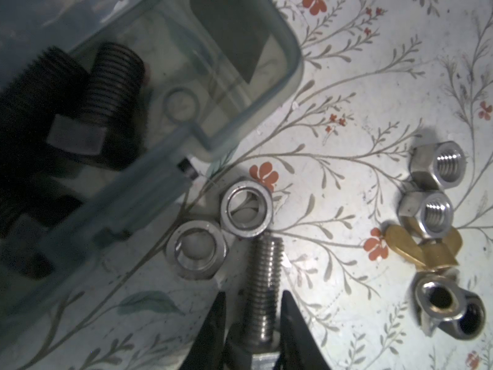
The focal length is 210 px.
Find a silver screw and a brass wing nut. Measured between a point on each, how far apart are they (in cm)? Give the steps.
Silver screw: at (263, 265), depth ≈ 9.2 cm
Brass wing nut: at (434, 255), depth ≈ 10.8 cm
Offset in the image plane ≈ 9.0 cm
Depth offset = 10.8 - 9.2 = 1.6 cm
Total distance = sqrt(offset in the image plane^2 + depth offset^2) = sqrt(9.0^2 + 1.6^2) = 9.1 cm
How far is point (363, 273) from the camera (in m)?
0.12
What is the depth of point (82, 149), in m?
0.06
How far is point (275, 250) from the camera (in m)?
0.09
